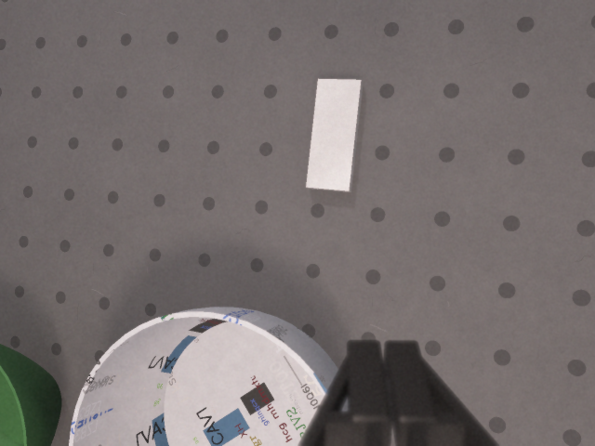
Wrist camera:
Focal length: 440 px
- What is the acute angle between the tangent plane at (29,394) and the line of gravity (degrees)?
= 20
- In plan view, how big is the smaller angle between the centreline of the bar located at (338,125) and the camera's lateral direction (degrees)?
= 83
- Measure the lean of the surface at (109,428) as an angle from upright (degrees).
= 7
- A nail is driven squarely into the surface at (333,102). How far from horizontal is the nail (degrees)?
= 90
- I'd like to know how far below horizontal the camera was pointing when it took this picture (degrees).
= 73
